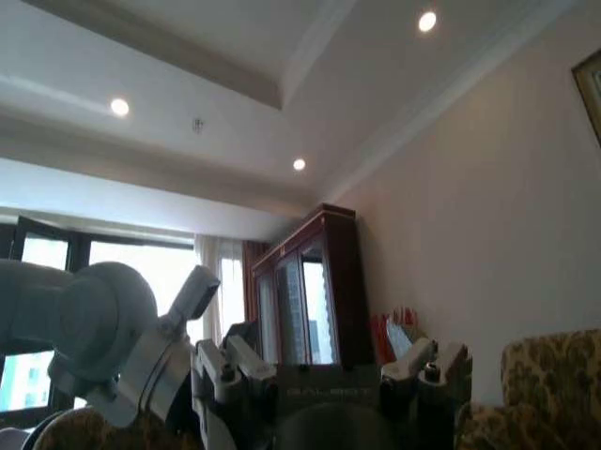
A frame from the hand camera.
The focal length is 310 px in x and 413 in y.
Q: By how much does the camera's distance to the spot at [368, 103] exceed its distance to the spot at [489, 178] (m)? Number only.
A: 0.51
Q: Distance from camera to the spot at [553, 422]: does it exceed 0.7 m? True or false?
A: True
Q: Is the spot at [45, 78] further back in the scene than the spot at [375, 130]? True or false?
A: False
Q: Give me the depth of the spot at [347, 27]. (in m) Number only.
A: 1.98
Q: how far is the spot at [375, 130] from the spot at [350, 132] in real life
(in m) Number only.
A: 0.24
Q: Please estimate how far the spot at [45, 78] lies from the spot at [347, 27]. (in m) Number only.
A: 2.00
